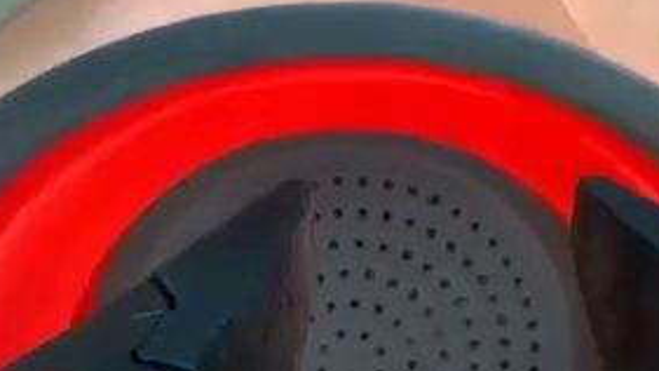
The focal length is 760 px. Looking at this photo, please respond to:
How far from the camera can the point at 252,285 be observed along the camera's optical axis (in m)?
0.078

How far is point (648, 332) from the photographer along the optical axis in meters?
0.082

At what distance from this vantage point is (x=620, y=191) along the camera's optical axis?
0.097 meters

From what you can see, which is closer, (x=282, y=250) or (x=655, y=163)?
(x=282, y=250)

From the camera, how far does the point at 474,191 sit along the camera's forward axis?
18.1cm

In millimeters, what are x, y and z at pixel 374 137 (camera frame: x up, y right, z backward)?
(11, 10, -174)

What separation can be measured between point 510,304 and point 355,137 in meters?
0.060

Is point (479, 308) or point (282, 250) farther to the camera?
point (479, 308)

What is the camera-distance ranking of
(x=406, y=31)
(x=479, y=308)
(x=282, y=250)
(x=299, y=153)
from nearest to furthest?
(x=282, y=250) < (x=406, y=31) < (x=299, y=153) < (x=479, y=308)

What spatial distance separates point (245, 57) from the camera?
11.6 centimetres

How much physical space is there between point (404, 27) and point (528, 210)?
8.4 cm

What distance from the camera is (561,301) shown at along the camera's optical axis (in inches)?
7.53

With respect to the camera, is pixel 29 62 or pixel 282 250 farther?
pixel 29 62

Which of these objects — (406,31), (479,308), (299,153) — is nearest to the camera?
(406,31)

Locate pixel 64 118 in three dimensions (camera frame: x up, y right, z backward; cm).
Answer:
(1.0, -4.0, -11.9)

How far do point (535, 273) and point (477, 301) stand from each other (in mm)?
16

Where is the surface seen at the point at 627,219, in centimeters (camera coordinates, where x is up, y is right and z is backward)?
(-0.4, 3.4, -8.7)

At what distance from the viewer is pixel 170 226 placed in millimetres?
173

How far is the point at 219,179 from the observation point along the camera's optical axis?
172 mm

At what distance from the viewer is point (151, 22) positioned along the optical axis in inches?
7.83

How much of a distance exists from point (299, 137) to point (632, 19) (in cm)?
9.5

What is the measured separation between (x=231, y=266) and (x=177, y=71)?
4.5 cm

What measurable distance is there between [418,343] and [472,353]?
1.4cm
